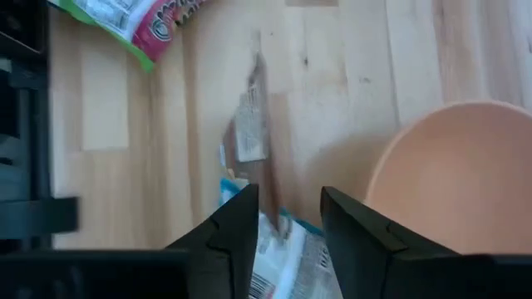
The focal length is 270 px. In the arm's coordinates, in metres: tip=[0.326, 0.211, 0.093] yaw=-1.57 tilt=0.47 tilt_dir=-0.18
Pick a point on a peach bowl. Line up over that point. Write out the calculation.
Peach bowl: at (456, 174)
Spot straight below the gripper: (267, 188)
Error right in the image: about 0.165 m
Error up in the image: about 0.011 m
Image right, in the arm's axes = (cos(yaw), sin(yaw)) = (cos(-1.57), sin(-1.57)) = (0.001, -1.000)
Image up, in the arm's axes = (-sin(yaw), cos(yaw)) = (1.000, 0.001)
Move = error right * image right + error up * image up = 0.165 * (0.001, -1.000) + 0.011 * (1.000, 0.001) = (0.011, -0.165) m
Goal = tip + move = (0.326, 0.211) + (0.011, -0.165) = (0.337, 0.046) m
Distance to move = sqrt(0.011^2 + (-0.165)^2) = 0.165 m
Already lined up (within 0.02 m)? 0.165 >= 0.02, so no
